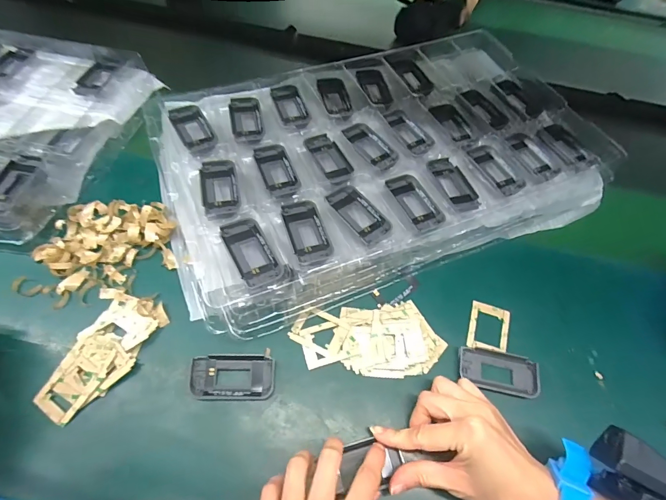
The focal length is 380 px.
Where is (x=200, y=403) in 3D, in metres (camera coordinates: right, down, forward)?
(-0.119, 0.139, 0.339)

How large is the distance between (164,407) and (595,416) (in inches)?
15.80

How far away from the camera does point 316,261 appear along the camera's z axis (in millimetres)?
355

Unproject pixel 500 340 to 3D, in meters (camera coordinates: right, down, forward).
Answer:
(0.172, 0.093, 0.386)

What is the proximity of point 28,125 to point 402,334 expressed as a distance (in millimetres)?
492

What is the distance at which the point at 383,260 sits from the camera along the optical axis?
1.256ft

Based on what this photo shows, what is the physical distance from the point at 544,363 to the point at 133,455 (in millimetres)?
394

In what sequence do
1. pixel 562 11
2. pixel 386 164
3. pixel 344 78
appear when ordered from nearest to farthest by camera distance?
pixel 386 164, pixel 344 78, pixel 562 11

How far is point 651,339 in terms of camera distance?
1.312 feet

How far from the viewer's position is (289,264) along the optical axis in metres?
0.35

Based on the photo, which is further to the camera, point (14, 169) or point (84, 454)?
point (14, 169)

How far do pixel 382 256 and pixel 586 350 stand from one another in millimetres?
232

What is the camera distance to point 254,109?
468 mm

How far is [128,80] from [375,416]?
51.4 centimetres

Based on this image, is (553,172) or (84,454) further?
(553,172)

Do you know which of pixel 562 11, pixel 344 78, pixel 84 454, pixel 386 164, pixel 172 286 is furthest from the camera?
pixel 562 11

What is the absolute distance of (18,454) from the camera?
1.015 feet

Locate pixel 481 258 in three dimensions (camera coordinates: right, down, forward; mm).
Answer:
(172, 10, 437)

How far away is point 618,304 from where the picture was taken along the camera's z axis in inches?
16.29

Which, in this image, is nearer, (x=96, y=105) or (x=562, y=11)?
(x=96, y=105)

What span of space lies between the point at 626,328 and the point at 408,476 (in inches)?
11.40

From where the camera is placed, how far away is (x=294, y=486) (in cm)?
27.2

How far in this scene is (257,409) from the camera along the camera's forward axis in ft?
1.10
